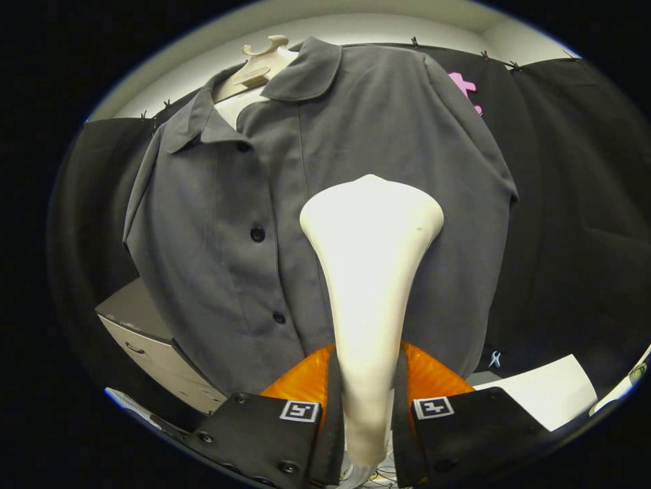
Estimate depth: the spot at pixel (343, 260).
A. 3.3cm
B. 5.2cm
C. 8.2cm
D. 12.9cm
D. 12.9cm
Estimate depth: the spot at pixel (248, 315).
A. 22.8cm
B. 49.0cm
A. 22.8cm
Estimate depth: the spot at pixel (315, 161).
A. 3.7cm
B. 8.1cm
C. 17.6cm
C. 17.6cm
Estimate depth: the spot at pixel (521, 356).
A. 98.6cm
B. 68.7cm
B. 68.7cm
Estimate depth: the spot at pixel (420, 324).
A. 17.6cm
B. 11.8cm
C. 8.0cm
A. 17.6cm
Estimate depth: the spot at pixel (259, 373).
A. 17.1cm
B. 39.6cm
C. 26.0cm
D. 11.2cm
C. 26.0cm
